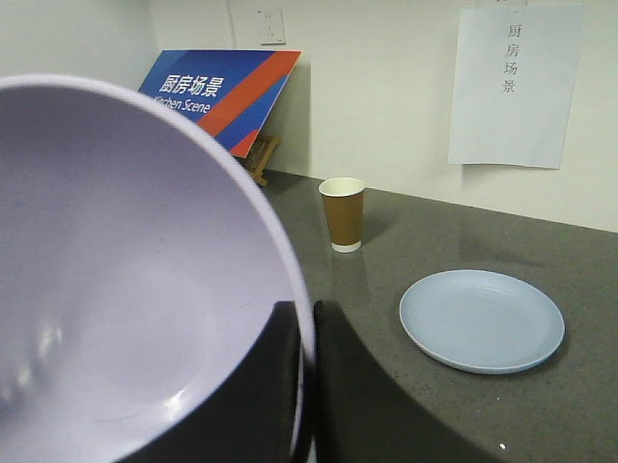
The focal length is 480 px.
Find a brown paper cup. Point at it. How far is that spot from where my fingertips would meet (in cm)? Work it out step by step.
Where the fingertips would meet: pixel (307, 334), depth ≈ 12.0 cm
Brown paper cup: pixel (342, 192), depth ≈ 93.8 cm
Forward = object depth − fingertip depth = 93.8 − 12.0 = 81.8 cm
Right of the fingertips ≈ 6.8 cm
Down from the fingertips ≈ -7.7 cm
Straight-line distance = √(forward² + right² + down²) = √(81.8² + 6.8² + (-7.7)²) = 82.4 cm
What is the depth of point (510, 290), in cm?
74.2
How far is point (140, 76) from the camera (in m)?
1.465
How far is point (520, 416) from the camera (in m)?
0.556
